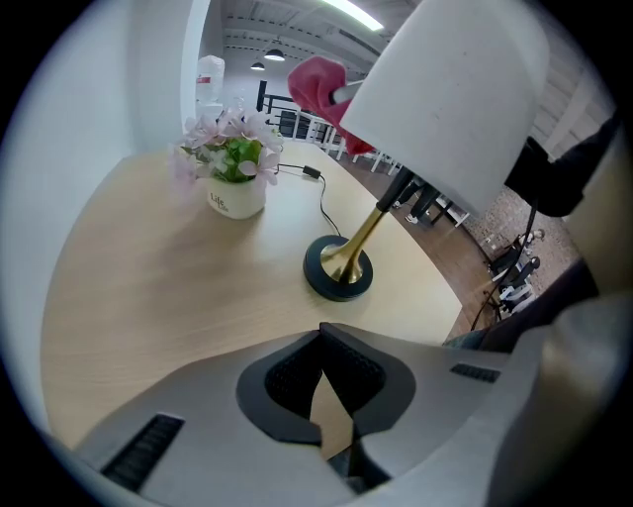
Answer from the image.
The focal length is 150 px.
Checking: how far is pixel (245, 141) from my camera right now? Approximately 17.3 centimeters.
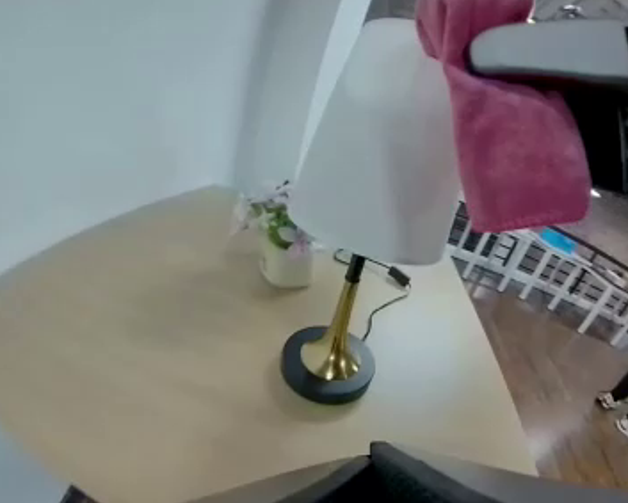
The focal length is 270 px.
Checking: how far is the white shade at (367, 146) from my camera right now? Approximately 18.7 centimeters.
